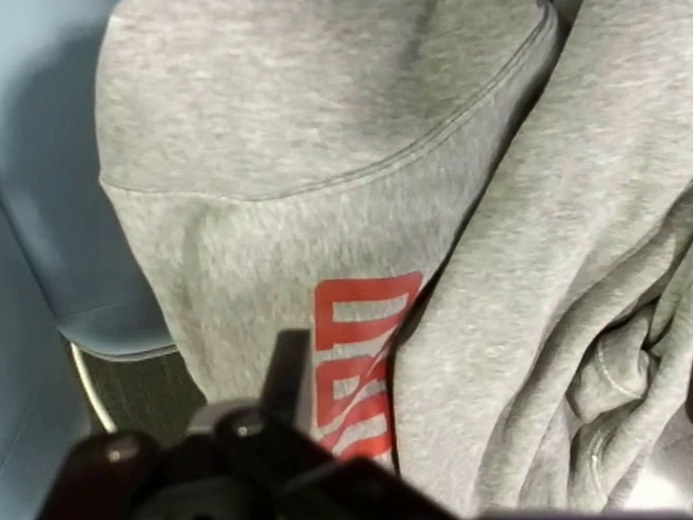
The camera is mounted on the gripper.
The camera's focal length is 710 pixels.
Operator: Say the depth of the point at (655, 241).
Robot: Around 0.357 meters
Operator: What's the distance between the point at (518, 58) and the point at (655, 241)?
Robot: Around 0.134 meters
Operator: I'd like to know which is nearer the camera: the point at (301, 352) or the point at (68, 436).
Robot: The point at (301, 352)
Operator: In the actual world, the point at (310, 42) is how far from the point at (301, 352)?
Robot: Around 0.167 meters
Operator: What is the direct line distance between the point at (489, 446) and the point at (649, 168)?
Robot: Around 0.179 meters
Operator: Which is closest to the camera between the point at (310, 42) and the point at (489, 446)?
Robot: The point at (310, 42)
Operator: Depth to the point at (649, 168), please.
Robot: Around 0.325 meters
